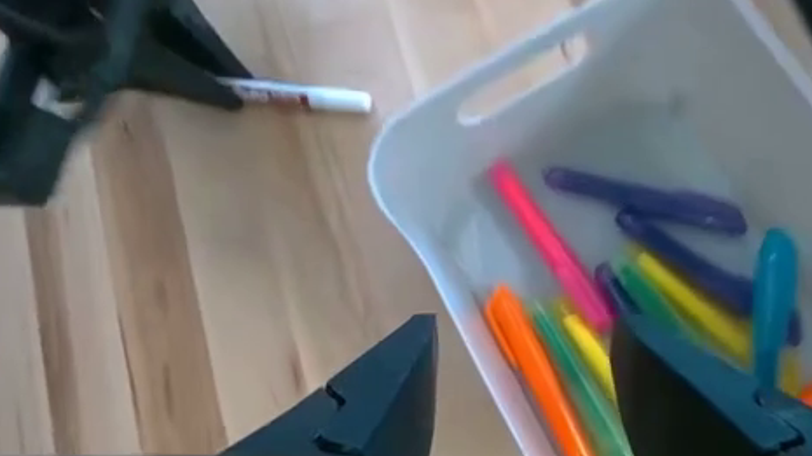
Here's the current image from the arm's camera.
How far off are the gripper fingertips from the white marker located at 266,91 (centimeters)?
24.0 cm.
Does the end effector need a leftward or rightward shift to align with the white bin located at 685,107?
Right.
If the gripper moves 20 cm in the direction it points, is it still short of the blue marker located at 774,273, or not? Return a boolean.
False
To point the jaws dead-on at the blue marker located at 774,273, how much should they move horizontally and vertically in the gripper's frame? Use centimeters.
Right by 10.6 cm, then down by 3.5 cm.
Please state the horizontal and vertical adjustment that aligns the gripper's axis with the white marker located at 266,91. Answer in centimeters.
Left by 12.1 cm, then up by 2.4 cm.
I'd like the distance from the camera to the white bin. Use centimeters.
25.3 cm.
